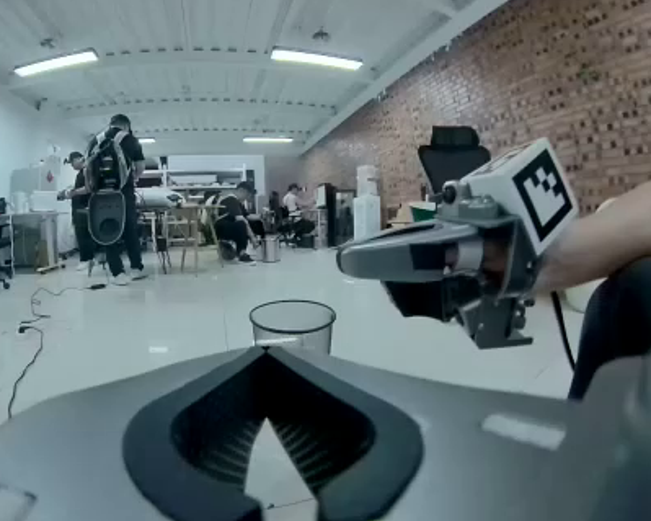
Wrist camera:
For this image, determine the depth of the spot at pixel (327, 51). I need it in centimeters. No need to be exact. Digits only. 274
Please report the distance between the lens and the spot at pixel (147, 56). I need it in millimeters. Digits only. 2000
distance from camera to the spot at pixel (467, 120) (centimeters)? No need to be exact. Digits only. 223
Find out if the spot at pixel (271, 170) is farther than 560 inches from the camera No
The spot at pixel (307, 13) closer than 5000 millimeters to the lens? Yes
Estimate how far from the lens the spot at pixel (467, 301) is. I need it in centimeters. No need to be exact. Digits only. 21
